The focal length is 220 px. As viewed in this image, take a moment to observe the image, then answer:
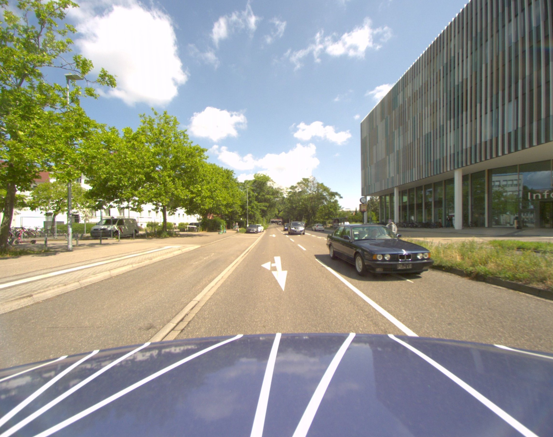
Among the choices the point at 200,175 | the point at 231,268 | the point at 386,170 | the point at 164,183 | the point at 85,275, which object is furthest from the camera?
the point at 386,170

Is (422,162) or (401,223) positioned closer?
(422,162)

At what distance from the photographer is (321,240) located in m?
18.7

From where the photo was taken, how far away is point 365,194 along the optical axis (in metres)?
56.6

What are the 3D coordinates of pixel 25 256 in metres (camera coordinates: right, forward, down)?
(-10.70, 9.41, 1.62)

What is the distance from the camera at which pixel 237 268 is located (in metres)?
8.31

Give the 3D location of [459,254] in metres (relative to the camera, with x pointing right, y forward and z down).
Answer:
(5.42, 6.37, 1.06)

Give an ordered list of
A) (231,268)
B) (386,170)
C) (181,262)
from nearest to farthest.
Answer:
(231,268), (181,262), (386,170)

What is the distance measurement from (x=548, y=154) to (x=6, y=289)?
129 feet

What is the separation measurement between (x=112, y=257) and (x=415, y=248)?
12.4 metres

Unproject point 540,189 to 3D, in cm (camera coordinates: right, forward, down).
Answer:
(3084, 2521, -332)

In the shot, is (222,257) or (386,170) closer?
(222,257)

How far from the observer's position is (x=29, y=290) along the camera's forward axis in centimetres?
493

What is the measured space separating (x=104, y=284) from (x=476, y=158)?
35.9 metres

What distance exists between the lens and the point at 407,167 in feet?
129

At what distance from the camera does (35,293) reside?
15.4 ft

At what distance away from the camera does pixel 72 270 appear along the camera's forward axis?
6982mm

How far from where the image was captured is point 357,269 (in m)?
6.05

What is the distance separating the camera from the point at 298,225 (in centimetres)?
2910

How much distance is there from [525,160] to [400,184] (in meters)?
17.1

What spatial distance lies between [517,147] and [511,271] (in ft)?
87.3

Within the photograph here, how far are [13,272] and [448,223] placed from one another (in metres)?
43.8

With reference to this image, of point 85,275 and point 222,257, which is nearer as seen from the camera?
point 85,275
